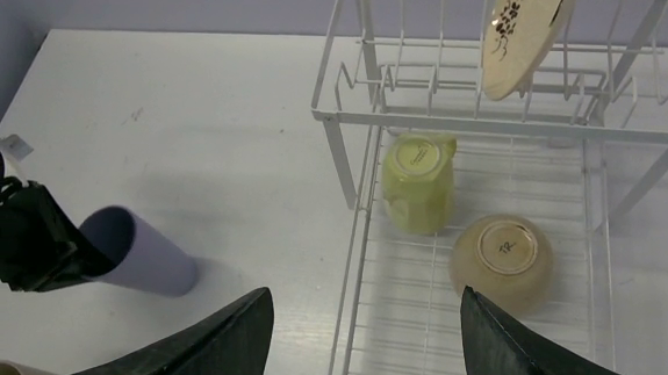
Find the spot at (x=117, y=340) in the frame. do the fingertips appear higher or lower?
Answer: higher
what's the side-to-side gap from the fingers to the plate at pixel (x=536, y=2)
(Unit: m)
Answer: right 0.121 m
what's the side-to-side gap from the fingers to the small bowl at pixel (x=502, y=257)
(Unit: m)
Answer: right 0.125 m
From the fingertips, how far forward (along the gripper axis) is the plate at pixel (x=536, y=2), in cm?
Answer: about 28.0 cm
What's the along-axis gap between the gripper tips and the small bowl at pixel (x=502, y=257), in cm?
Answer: about 20.3 cm
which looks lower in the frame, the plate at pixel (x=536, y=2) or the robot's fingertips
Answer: the robot's fingertips
